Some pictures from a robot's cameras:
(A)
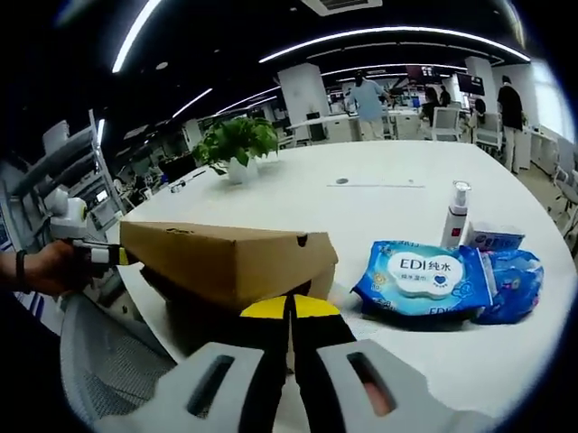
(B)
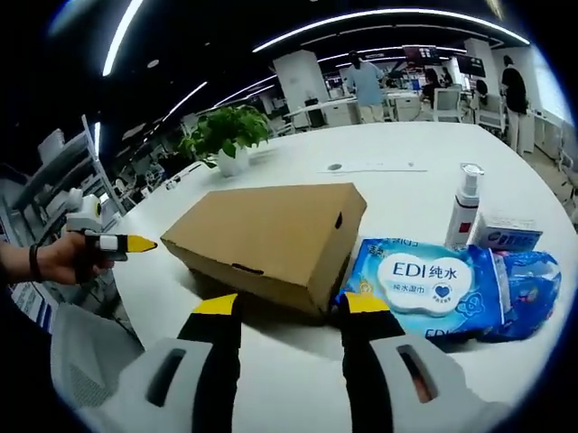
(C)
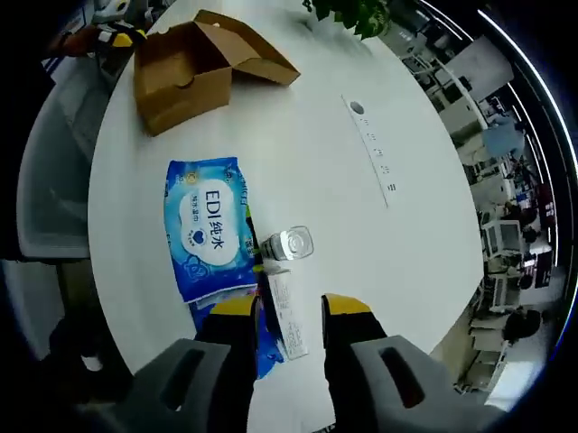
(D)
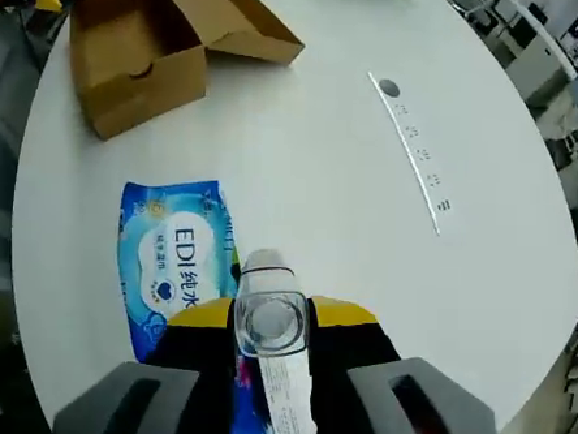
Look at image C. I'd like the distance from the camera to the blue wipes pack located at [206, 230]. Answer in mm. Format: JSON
{"value_mm": 221}
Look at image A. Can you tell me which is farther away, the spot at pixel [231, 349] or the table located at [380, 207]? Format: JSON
{"value": "table located at [380, 207]"}
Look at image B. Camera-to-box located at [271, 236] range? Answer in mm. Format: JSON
{"value_mm": 186}
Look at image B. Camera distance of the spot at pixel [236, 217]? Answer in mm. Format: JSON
{"value_mm": 236}
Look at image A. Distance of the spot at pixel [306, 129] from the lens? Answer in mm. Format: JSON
{"value_mm": 4117}
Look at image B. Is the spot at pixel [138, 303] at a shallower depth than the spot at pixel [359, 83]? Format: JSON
{"value": true}
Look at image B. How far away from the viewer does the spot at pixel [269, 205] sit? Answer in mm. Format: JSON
{"value_mm": 231}
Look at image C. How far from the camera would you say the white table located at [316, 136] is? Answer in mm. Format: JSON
{"value_mm": 345}
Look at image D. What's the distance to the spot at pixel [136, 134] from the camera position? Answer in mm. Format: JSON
{"value_mm": 295}
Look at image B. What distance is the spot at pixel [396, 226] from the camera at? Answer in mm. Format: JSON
{"value_mm": 266}
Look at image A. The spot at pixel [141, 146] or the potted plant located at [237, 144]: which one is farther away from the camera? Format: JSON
{"value": "spot at pixel [141, 146]"}
